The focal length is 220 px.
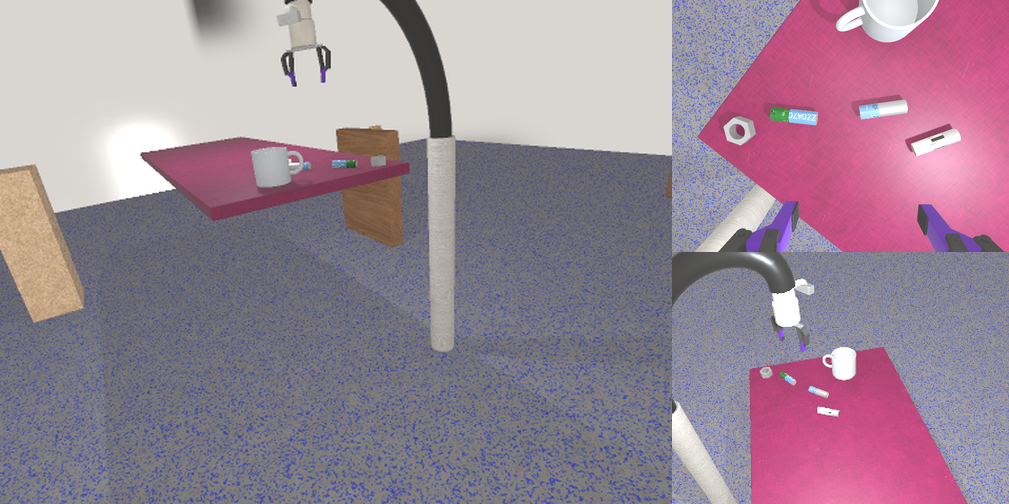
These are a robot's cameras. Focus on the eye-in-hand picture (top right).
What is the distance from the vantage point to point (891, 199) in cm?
37.9

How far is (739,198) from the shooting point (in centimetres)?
127.3

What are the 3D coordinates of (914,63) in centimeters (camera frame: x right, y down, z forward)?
(11.1, -9.4, 33.6)

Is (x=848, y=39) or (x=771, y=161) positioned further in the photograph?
(x=771, y=161)

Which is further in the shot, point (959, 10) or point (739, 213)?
point (739, 213)

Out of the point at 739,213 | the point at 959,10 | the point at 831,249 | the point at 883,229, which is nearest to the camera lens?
the point at 959,10

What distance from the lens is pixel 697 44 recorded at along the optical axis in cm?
112.3

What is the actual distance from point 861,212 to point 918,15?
32.1cm

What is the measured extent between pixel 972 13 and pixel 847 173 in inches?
11.94

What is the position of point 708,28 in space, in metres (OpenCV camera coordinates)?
(-0.651, -0.482, 1.106)

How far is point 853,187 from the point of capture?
0.38 metres

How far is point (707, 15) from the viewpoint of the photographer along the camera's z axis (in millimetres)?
1095

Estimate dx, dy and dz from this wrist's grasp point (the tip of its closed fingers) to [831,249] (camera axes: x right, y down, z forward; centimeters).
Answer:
(-6.2, 66.7, 116.7)

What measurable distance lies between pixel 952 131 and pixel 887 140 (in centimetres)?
9.8

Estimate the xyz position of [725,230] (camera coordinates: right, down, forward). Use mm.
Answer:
(-280, 256, 545)

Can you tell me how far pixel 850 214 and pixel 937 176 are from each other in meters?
0.16

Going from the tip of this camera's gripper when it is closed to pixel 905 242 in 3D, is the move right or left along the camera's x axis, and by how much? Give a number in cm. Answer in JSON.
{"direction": "right", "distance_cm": 10.4}

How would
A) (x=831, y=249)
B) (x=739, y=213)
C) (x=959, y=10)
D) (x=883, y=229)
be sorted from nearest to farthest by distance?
(x=959, y=10)
(x=883, y=229)
(x=739, y=213)
(x=831, y=249)

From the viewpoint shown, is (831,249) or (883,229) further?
(831,249)

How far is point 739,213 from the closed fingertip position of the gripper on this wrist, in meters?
0.58

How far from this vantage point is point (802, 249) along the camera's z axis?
132.0 centimetres

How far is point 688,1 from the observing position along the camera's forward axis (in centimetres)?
108.6

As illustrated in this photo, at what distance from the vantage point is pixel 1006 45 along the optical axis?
0.33 metres

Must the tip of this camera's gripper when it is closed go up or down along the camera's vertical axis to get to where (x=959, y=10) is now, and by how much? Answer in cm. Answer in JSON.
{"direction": "up", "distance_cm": 22.0}

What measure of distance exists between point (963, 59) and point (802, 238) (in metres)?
1.30

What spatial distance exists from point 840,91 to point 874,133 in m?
0.09

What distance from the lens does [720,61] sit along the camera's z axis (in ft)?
3.72
